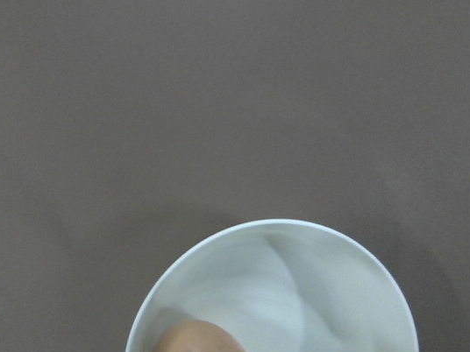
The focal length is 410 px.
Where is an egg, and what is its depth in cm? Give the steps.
Pixel: (195, 345)
Edge pixels: (156, 345), (239, 345)
Size in the image = 239 − 156 = 83 px
Actual size ≈ 3.7 cm
Distance = focal length × actual size / size in the image = 410 × 3.7 / 83 = 18.3 cm
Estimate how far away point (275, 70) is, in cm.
21.5
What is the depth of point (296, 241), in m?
0.20
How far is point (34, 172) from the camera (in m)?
0.20
